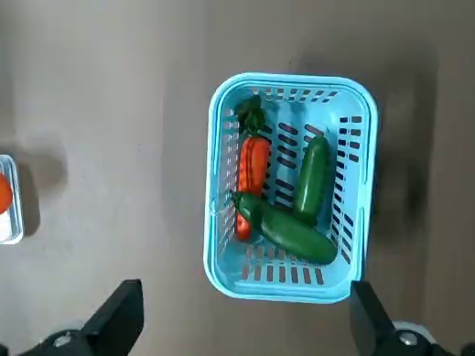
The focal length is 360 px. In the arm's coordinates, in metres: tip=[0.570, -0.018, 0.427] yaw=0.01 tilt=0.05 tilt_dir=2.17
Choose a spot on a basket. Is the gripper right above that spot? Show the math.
Basket: at (286, 80)
Where the gripper would land: (270, 173)
Offset right in the picture ≈ 0.021 m
Offset up in the picture ≈ 0.127 m
Picture right, in the arm's axes = (cos(yaw), sin(yaw)) = (cos(0.01), sin(0.01)) = (1.000, 0.010)
Picture up, in the arm's axes = (-sin(yaw), cos(yaw)) = (-0.010, 1.000)
Move = offset right × picture right + offset up × picture up = 0.021 × (1.000, 0.010) + 0.127 × (-0.010, 1.000) = (0.020, 0.127) m
Goal = tip + move = (0.570, -0.018) + (0.020, 0.127) = (0.590, 0.109) m
Length of the move = √(0.020² + 0.127²) = 0.129 m
Lined up (within 0.02 m)? 0.129 ≥ 0.02, so no
